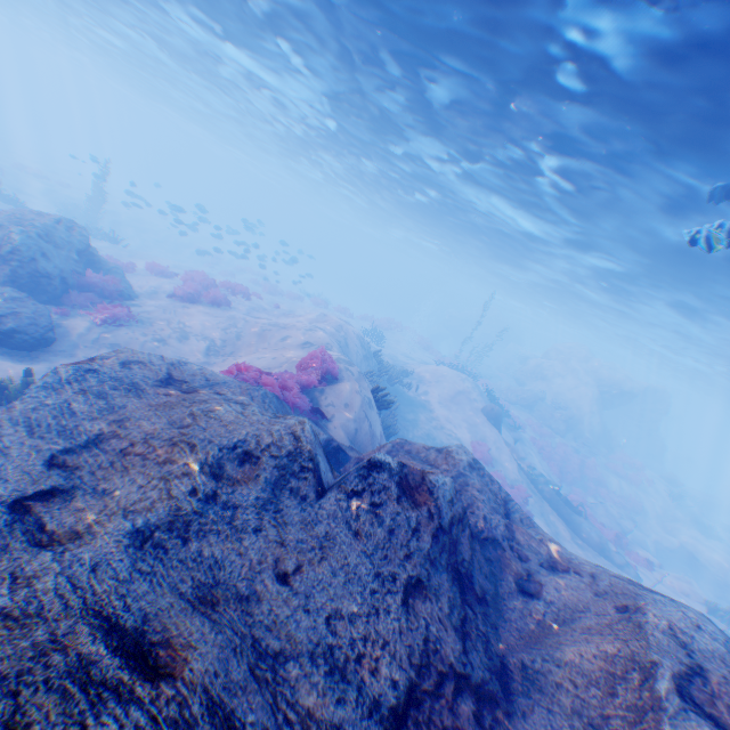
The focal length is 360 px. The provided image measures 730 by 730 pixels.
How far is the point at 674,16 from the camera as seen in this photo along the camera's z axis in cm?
660

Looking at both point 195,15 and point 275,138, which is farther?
point 275,138

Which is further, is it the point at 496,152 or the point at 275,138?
the point at 275,138

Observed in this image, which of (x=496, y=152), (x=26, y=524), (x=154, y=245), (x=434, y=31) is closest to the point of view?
(x=26, y=524)

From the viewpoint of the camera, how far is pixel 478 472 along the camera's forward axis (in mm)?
7398

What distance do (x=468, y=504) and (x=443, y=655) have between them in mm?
2808

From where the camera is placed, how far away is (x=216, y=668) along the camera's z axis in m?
2.67

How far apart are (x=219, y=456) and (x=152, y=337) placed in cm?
966

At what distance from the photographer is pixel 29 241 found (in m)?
11.3

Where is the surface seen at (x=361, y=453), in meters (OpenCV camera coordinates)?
(-0.09, 1.92, 7.91)

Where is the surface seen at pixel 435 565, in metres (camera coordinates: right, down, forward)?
(0.88, 2.51, 4.58)

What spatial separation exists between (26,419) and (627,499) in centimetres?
3451

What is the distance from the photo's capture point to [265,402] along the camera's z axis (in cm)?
704

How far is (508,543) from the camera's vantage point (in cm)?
602

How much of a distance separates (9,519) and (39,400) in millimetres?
2089

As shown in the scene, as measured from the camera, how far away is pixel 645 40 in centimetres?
730

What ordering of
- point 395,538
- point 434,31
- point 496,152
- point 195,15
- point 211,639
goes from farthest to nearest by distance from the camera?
point 195,15, point 496,152, point 434,31, point 395,538, point 211,639

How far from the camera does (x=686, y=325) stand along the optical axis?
945 inches

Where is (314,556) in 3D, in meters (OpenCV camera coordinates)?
(-0.55, 2.07, 3.95)

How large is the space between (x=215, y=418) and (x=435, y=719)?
13.6 feet

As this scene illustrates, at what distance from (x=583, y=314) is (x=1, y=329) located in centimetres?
4386

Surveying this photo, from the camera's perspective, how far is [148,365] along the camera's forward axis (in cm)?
646

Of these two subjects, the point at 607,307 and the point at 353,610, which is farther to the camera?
the point at 607,307
